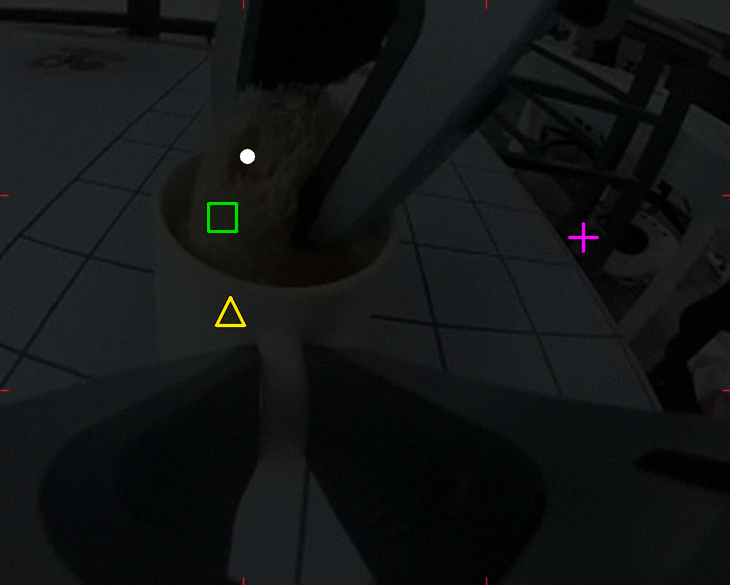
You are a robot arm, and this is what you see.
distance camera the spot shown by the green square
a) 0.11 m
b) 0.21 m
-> a)
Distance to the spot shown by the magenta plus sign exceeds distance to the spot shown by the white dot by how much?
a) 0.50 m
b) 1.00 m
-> b)
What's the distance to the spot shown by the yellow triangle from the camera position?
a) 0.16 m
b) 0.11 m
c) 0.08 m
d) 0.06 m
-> b)
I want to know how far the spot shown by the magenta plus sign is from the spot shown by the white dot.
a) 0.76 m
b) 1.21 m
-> b)
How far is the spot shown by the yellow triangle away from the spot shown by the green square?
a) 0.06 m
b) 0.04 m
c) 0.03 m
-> c)
